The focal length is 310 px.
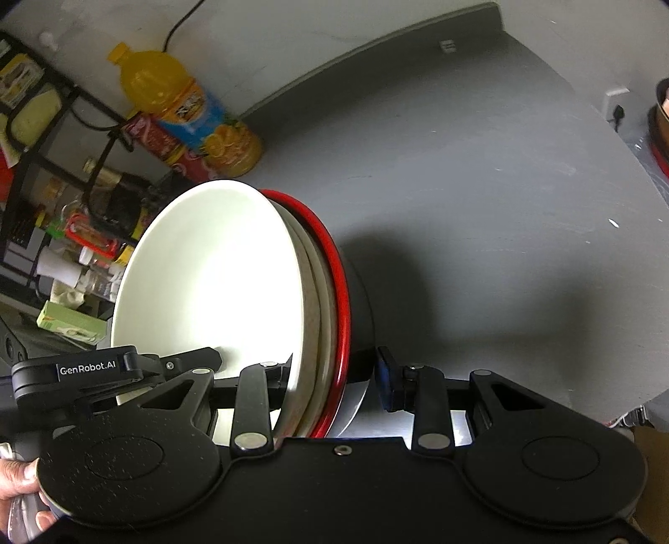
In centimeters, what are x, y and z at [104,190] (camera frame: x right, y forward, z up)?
(-34.5, 33.7, 12.1)

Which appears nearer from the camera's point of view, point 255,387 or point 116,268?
point 255,387

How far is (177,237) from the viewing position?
0.167 meters

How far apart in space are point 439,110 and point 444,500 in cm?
36.1

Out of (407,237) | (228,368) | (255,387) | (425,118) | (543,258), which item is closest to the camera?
(255,387)

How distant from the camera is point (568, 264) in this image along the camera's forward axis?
196 millimetres

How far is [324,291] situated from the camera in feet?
0.381

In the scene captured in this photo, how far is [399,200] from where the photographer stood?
290mm

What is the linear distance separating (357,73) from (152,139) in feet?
1.032

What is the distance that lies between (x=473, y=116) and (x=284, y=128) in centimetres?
28.1

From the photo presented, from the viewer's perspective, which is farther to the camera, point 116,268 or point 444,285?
point 116,268

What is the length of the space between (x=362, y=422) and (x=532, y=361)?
141 millimetres

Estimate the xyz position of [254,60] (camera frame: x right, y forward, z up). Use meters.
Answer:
(-0.126, 0.350, 0.303)

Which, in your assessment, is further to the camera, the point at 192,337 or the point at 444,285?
the point at 444,285

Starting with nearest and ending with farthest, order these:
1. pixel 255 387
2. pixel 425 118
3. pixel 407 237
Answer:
pixel 255 387
pixel 407 237
pixel 425 118

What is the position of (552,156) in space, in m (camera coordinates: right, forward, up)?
(0.195, 0.227, 0.110)

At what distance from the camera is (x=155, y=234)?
0.160 meters

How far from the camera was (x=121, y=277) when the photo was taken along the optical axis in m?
0.435

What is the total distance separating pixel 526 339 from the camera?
197 mm

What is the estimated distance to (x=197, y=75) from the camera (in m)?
0.348

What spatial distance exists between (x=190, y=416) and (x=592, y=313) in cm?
24.9

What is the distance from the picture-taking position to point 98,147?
0.386 metres

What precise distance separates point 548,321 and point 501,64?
318 millimetres
